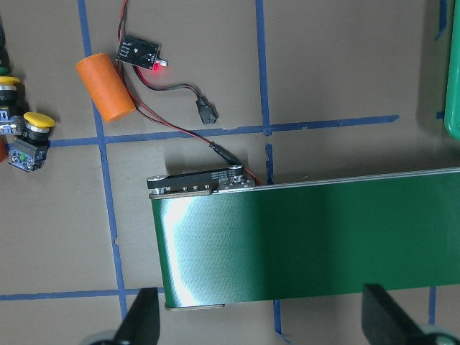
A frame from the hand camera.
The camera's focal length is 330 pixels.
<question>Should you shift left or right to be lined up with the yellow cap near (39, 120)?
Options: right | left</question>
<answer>left</answer>
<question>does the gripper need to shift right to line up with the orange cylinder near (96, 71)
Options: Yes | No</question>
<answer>No</answer>
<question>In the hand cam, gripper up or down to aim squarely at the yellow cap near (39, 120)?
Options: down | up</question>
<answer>up</answer>
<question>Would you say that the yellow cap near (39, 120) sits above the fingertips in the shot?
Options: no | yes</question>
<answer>yes</answer>
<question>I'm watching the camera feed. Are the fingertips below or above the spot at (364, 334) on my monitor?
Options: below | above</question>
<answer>above</answer>
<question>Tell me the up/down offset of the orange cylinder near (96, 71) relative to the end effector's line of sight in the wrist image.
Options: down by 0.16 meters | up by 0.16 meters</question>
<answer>up by 0.16 meters</answer>
